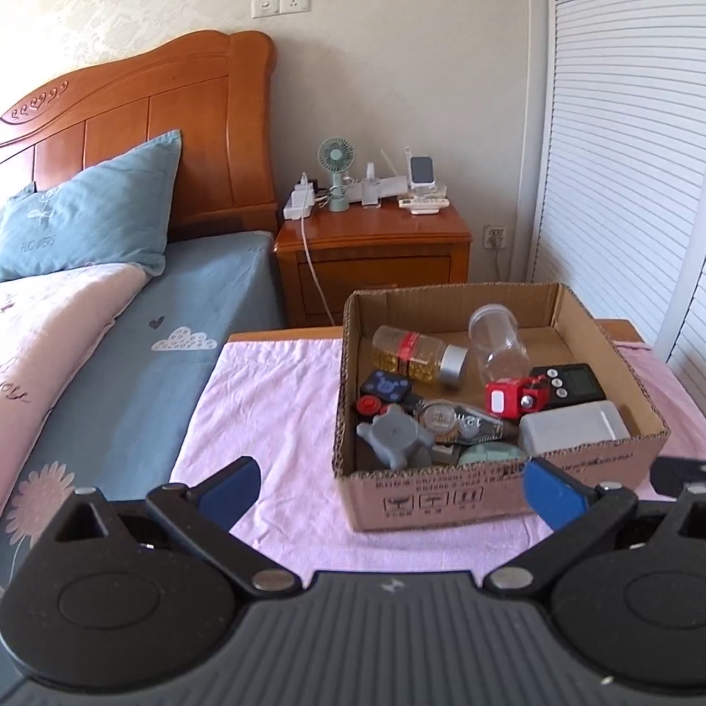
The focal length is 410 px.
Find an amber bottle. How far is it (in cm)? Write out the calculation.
Position in the image: (419, 356)
Edge pixels: (372, 345), (465, 369)
Size in the image = √((465 - 372)² + (369 - 345)²) = 96 px
True size ≈ 9.1 cm
Depth = focal length · true size / size in the image = 410 · 9.1 / 96 = 38.9 cm
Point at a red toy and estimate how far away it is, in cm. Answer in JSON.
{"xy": [514, 399], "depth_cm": 31.8}
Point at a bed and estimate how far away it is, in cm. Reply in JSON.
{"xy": [126, 348], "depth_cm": 62.3}
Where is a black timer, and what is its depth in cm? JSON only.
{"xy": [574, 383], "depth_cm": 36.4}
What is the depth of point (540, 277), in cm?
128.4
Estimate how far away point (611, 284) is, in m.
0.87
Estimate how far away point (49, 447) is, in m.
0.43
